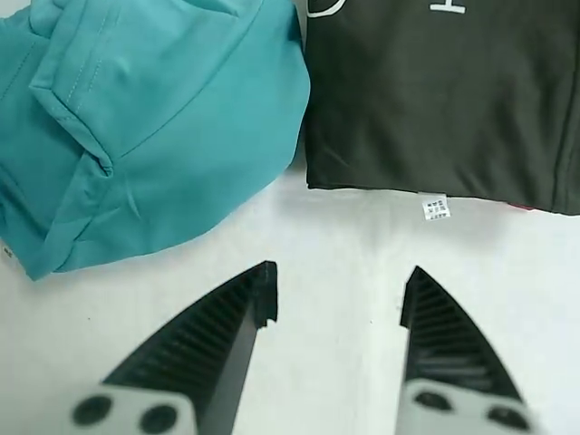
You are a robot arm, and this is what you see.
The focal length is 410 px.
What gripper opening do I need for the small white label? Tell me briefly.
Close to 0.5 in.

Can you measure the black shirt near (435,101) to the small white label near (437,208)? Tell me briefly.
Just about 2.3 in.

